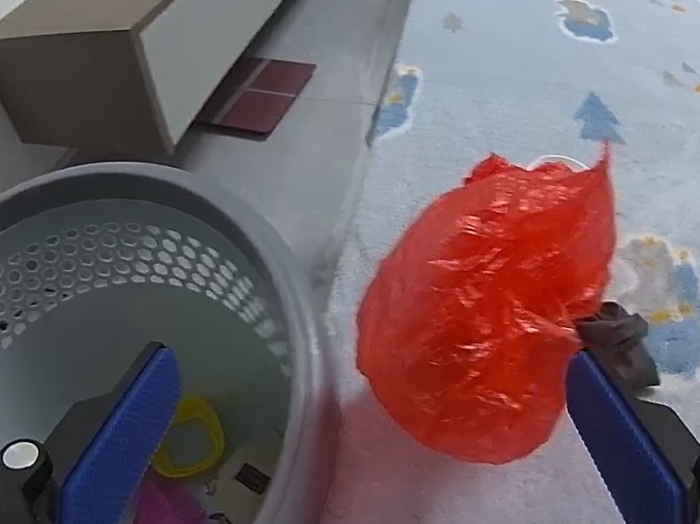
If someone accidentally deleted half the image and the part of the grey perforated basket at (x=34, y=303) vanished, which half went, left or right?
Left.
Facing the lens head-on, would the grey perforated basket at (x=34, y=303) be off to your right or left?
Right.
